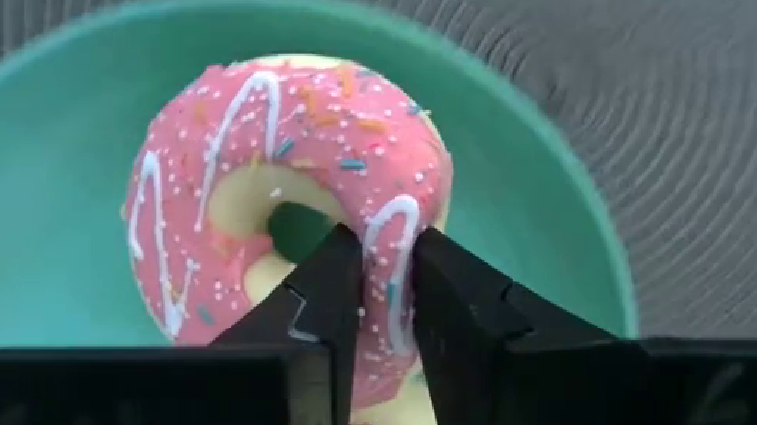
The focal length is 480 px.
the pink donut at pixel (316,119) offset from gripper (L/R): 1.7 centimetres left
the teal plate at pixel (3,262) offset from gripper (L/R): 11.1 centimetres left
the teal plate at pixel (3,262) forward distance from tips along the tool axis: 2.4 centimetres
